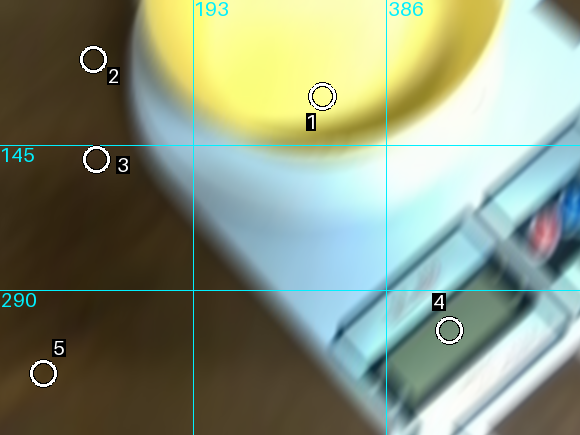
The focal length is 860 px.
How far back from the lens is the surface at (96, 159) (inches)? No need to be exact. 15 inches
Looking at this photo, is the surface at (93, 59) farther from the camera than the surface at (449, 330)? yes
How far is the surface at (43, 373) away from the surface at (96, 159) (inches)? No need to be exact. 4 inches
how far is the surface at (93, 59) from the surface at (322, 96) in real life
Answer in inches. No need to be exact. 5 inches
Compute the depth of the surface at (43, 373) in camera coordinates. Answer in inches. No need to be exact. 14 inches
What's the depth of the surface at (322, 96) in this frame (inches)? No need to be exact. 13 inches
